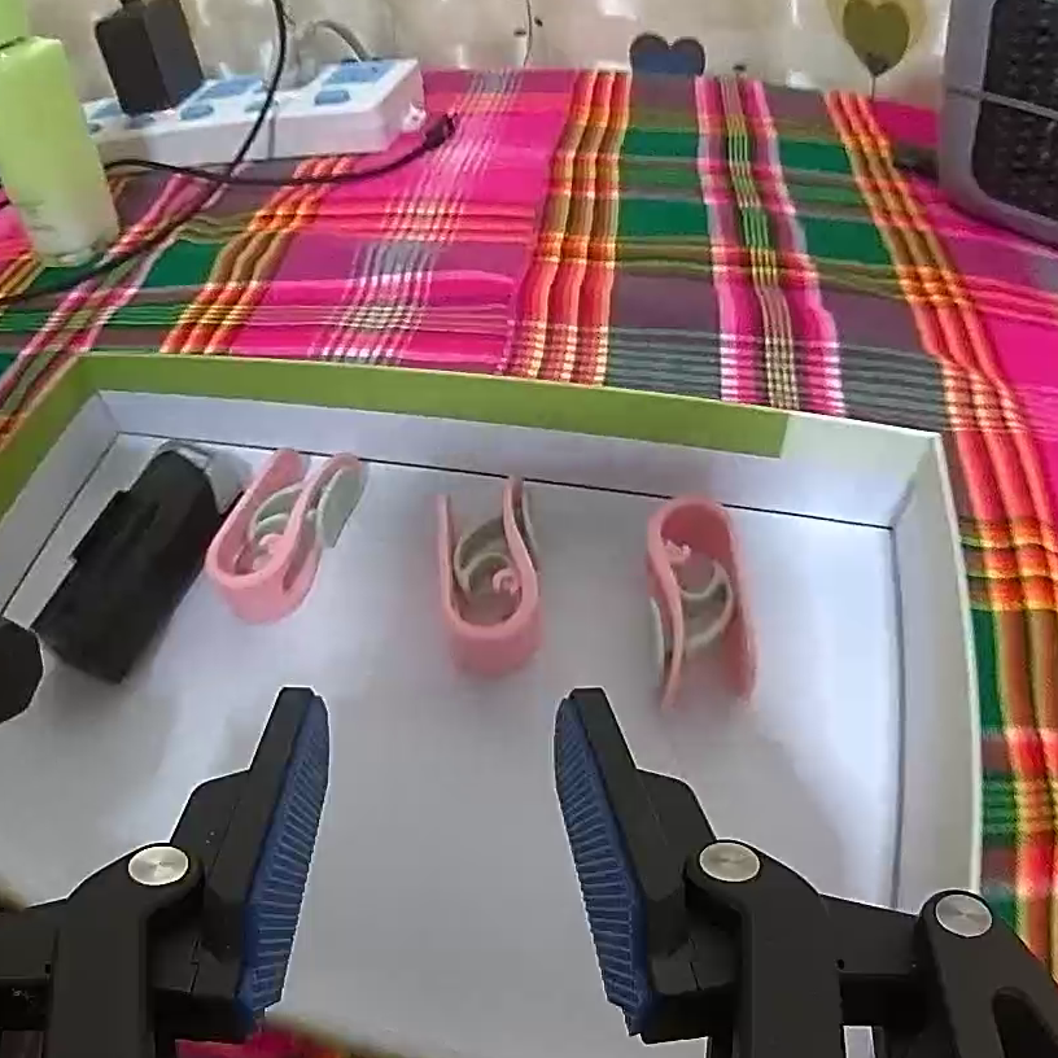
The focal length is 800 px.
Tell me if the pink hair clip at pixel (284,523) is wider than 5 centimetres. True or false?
false
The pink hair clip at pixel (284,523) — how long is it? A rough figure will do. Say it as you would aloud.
four centimetres
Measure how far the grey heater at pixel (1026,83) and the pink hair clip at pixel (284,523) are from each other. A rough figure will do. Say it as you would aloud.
thirty-three centimetres
